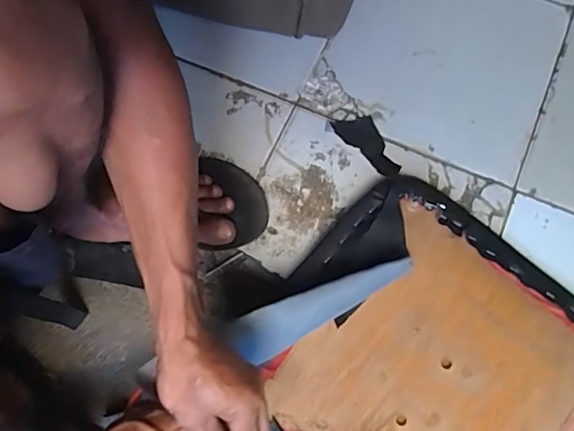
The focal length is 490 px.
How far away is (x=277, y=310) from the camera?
0.487 m

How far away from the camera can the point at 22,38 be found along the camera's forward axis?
7.48 inches

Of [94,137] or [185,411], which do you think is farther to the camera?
[185,411]

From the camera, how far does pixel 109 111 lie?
334 millimetres

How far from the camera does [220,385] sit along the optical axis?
378 mm

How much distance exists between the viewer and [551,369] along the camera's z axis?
1.675ft

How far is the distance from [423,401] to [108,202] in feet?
1.290

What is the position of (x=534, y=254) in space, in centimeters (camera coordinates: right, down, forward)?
(29.2, 4.6, 57.1)

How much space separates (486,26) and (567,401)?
0.485 meters

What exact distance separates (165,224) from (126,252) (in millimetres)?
247

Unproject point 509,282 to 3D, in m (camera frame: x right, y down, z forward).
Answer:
(0.249, 0.075, 0.543)

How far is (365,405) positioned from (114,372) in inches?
11.17

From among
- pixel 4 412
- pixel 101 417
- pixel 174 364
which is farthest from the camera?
pixel 101 417

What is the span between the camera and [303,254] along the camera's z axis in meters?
0.580

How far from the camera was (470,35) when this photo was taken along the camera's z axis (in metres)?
0.667

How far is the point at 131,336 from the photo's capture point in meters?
0.566

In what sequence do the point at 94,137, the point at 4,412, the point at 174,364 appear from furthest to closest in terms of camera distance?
the point at 4,412 > the point at 174,364 > the point at 94,137

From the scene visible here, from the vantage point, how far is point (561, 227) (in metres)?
0.583

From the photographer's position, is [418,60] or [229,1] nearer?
[229,1]

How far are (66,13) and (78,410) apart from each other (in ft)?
1.477

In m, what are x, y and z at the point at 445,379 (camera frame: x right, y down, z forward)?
(0.168, 0.173, 0.512)

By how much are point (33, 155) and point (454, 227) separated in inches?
17.65

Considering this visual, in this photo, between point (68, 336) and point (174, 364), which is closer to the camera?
point (174, 364)
